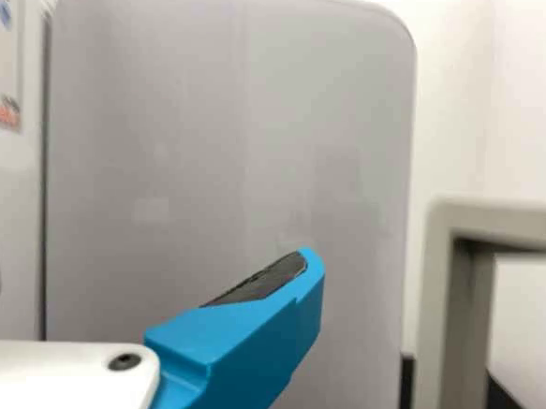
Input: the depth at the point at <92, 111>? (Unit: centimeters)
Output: 28.6 cm
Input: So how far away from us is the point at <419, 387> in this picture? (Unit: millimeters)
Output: 269 mm
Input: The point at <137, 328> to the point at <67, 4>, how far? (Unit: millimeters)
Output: 223 mm
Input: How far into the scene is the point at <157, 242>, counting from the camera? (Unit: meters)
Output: 0.301 m
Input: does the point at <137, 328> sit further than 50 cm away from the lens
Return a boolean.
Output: false
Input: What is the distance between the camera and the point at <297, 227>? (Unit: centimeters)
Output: 31.6 cm
